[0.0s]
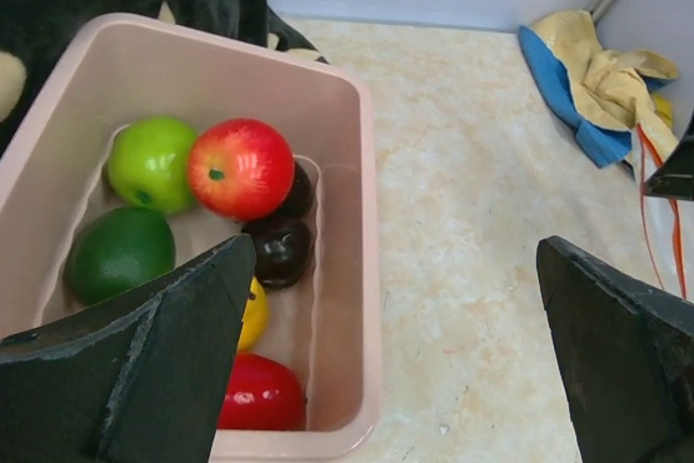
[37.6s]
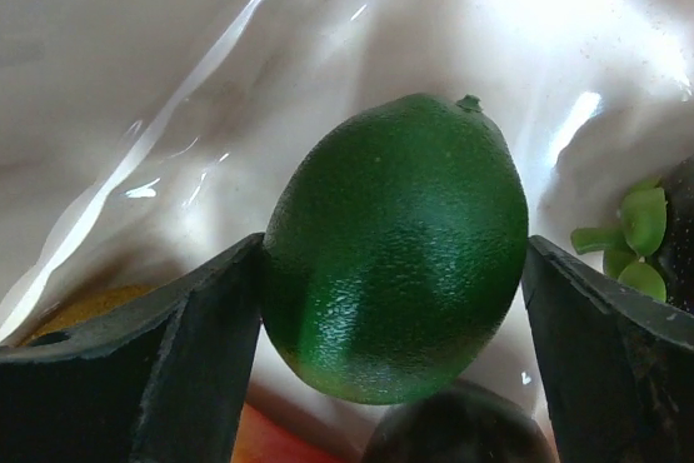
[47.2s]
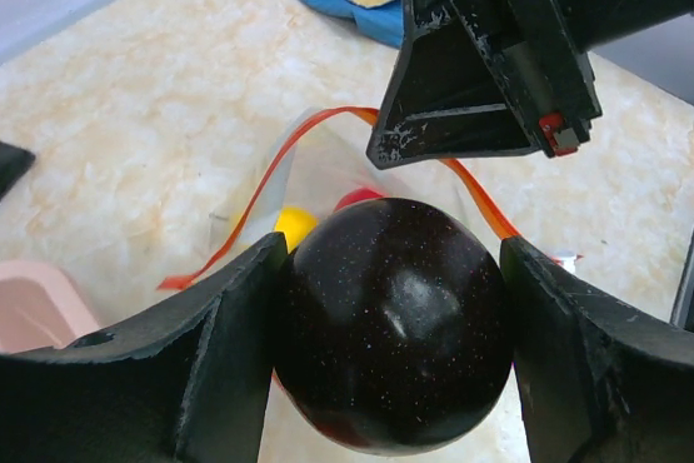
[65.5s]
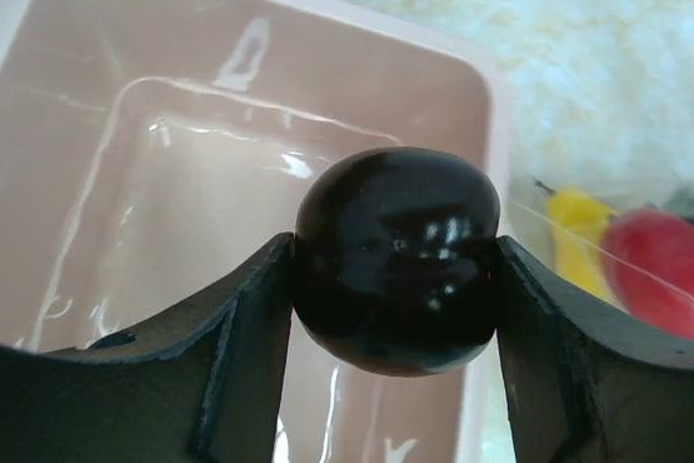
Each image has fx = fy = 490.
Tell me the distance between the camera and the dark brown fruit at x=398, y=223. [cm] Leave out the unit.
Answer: 11.5
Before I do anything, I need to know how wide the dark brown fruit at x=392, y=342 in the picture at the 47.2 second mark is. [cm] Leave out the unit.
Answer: 5.5
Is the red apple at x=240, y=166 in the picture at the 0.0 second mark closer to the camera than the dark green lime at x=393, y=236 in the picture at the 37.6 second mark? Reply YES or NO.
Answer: NO
